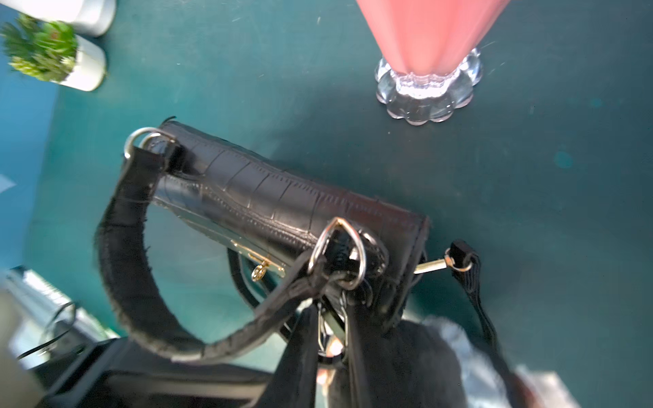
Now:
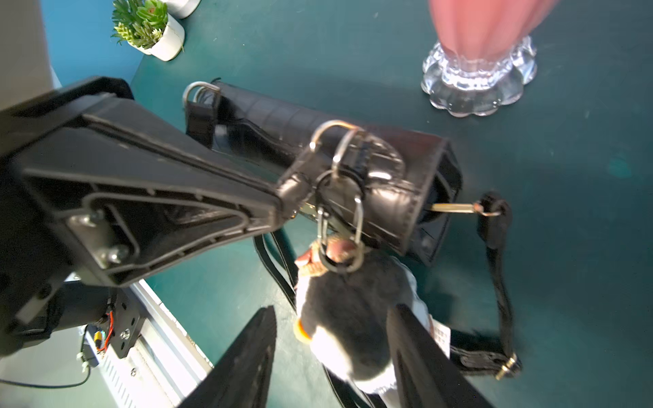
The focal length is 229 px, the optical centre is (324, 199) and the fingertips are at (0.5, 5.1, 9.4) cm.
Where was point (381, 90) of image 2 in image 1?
[337, 104]
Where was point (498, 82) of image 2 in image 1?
[450, 87]
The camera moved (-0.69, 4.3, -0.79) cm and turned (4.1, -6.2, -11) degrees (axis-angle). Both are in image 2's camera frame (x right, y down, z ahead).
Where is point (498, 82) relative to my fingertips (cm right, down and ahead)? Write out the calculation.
Same point in image 1: (450, 87)
Lens distortion: small
Without the rotation = (450, 87) rotated by (-4.1, 6.2, 11) degrees = (499, 129)
Shift in y = 129 - 82 = 47 px
Pixels from centre = 129 - 199 = -70 px
Depth = (focal length · move down - pixels from centre · move ahead) / shift = (229 · 4.3 - (-70) · (-0.79)) / 47 = (984.7 - 55.3) / 47 = 929.4 / 47 = 19.8 cm
Right of the camera ≈ 15.1 cm
Down from the camera ≈ -9.4 cm
From the fingertips = (right, down, depth) - fingertips = (15.1, -9.4, 19.8) - (0.5, 5.1, 9.4) = (14.6, -14.5, 10.4) cm
Would closing now pinch that exact spot? no
